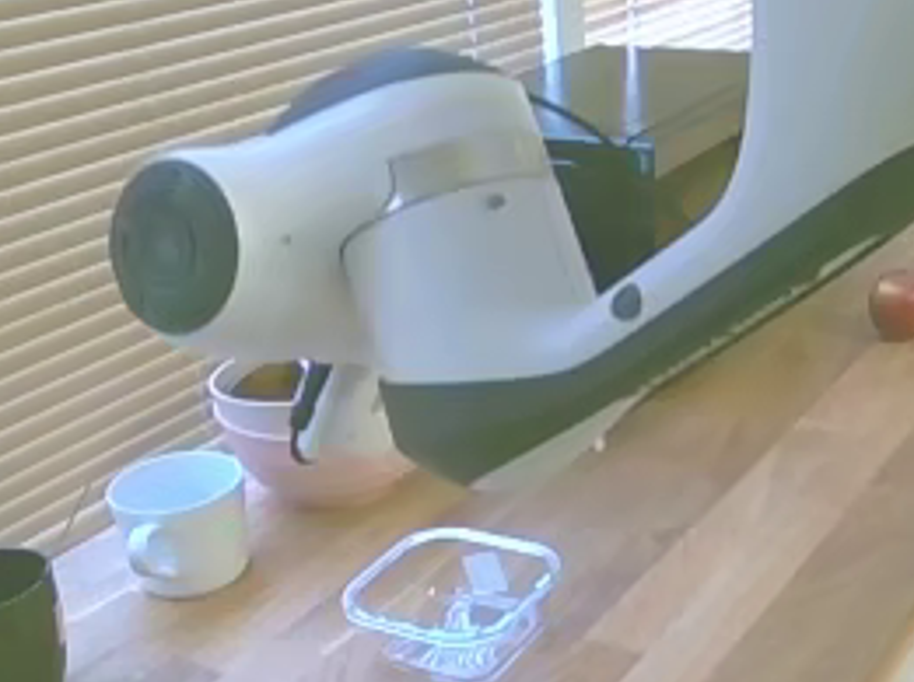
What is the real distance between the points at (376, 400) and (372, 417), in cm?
1.2
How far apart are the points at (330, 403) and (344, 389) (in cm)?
1.1
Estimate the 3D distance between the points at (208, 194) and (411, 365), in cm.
10.0
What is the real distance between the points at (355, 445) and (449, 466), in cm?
20.7
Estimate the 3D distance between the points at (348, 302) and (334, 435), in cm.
13.7
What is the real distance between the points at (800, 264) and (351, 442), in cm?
34.2
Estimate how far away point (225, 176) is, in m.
0.52
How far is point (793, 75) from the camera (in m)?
0.43
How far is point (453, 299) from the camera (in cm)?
53.2
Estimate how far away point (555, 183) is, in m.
0.56
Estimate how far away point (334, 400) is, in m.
0.71
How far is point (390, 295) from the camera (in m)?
0.54
